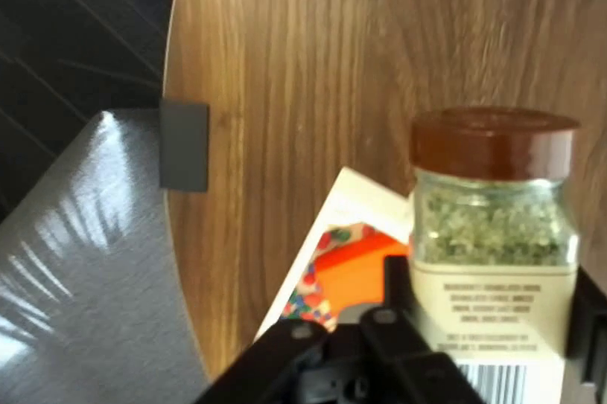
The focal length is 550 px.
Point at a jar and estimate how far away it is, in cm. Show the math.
Pixel: (494, 257)
Edges: (410, 258), (577, 258)
Span in the image = 577 - 410 = 167 px
True span: about 4.2 cm
Depth = focal length * true span / span in the image = 550 * 4.2 / 167 = 13.8 cm
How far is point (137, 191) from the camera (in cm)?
100.6
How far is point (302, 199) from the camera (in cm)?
31.7
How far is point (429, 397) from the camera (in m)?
0.090
